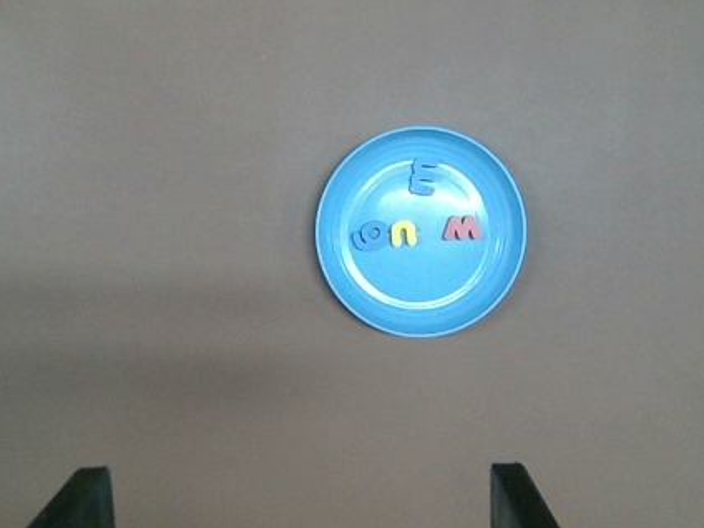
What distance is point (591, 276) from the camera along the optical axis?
2.073 ft

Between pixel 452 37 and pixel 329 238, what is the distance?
22.7 centimetres

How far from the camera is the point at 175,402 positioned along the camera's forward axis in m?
0.64

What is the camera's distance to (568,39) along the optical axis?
612mm

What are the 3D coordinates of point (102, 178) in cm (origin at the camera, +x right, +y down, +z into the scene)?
(-24.2, -8.3, 61.5)

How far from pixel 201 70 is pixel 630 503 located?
1.975ft

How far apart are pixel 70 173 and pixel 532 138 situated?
448mm

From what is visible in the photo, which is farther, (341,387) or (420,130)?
(341,387)

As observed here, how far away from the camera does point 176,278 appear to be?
2.051ft

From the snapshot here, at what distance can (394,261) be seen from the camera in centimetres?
62.1

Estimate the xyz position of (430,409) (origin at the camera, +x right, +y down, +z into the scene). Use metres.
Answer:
(0.078, 0.143, 0.641)

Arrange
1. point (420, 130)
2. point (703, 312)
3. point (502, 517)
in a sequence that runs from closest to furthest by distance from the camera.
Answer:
point (502, 517) < point (420, 130) < point (703, 312)

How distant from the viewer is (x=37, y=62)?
60.4 cm

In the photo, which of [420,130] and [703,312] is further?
[703,312]

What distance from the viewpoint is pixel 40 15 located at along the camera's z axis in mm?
600

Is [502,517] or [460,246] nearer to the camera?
[502,517]

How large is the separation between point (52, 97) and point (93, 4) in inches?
3.84

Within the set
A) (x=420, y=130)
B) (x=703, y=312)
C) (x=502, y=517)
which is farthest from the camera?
(x=703, y=312)

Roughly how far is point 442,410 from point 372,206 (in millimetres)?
213

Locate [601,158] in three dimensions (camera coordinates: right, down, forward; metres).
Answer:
(0.243, -0.103, 0.622)

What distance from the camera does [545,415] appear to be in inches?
25.32

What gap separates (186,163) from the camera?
616 millimetres

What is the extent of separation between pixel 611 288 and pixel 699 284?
88 millimetres
